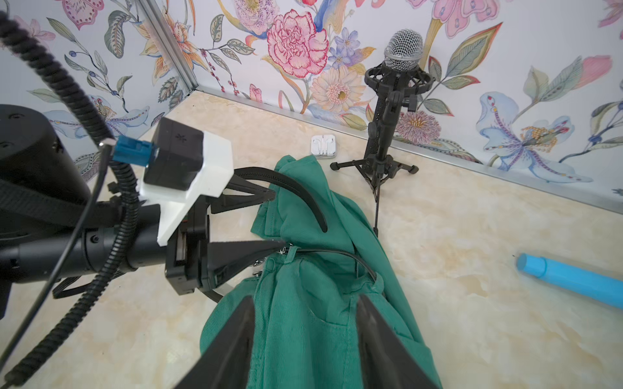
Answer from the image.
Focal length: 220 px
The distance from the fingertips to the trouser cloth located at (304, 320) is 17.1cm.
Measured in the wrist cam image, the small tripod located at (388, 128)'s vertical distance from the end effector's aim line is 2.1cm up.
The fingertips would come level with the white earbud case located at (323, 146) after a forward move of 41.6cm.
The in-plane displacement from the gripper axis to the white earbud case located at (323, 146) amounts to 3.9cm right and 5.6cm down.
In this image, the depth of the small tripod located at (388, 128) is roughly 29.9cm.
